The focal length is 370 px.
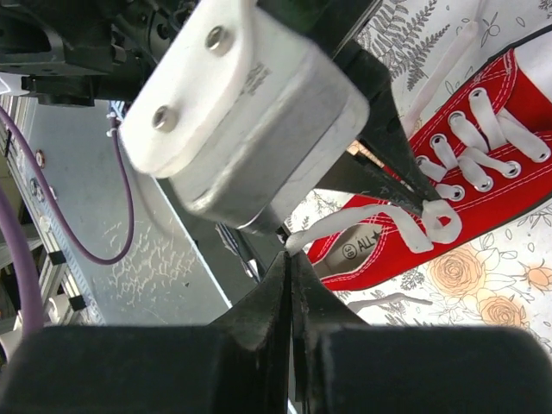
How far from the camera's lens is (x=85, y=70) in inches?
7.67

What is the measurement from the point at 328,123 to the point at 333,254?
0.208 meters

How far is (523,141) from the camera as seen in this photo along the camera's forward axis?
0.642 ft

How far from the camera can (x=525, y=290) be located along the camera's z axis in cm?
24.5

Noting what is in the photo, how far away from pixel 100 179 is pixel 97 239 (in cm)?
11.1

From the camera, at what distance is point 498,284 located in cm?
25.6

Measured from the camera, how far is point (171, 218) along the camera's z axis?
0.501 metres

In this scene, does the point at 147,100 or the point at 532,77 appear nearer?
the point at 147,100

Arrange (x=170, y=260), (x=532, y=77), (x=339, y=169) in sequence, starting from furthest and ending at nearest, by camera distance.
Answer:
(x=170, y=260) → (x=532, y=77) → (x=339, y=169)

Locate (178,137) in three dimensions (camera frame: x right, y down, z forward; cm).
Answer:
(-2.0, -1.4, 7.8)

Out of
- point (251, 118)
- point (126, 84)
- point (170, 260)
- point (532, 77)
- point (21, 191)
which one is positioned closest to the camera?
point (251, 118)

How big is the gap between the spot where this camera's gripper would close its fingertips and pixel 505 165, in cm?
13.9

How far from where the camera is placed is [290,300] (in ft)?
0.337

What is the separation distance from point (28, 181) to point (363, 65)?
928 mm

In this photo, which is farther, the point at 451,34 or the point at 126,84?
the point at 126,84

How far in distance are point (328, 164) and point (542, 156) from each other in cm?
17.4

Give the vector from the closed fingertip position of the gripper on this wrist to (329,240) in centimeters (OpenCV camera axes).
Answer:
(3.4, 0.5, 12.8)

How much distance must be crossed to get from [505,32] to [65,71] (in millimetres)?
261

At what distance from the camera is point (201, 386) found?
3.1 cm

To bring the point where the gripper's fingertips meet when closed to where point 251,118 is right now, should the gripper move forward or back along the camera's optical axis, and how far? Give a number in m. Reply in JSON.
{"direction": "back", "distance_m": 0.078}

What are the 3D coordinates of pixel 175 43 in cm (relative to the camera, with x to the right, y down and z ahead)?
(-2.3, -3.8, 8.7)

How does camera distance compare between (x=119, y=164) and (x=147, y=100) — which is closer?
(x=147, y=100)

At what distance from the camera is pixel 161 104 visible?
8.4cm

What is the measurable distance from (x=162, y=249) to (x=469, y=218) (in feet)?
1.361

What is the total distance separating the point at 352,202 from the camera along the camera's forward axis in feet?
0.974

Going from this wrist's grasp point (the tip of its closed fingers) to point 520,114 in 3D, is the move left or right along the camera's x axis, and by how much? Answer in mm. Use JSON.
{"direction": "right", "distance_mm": 129}

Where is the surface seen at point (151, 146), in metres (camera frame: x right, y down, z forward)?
(-0.027, -0.013, 0.083)
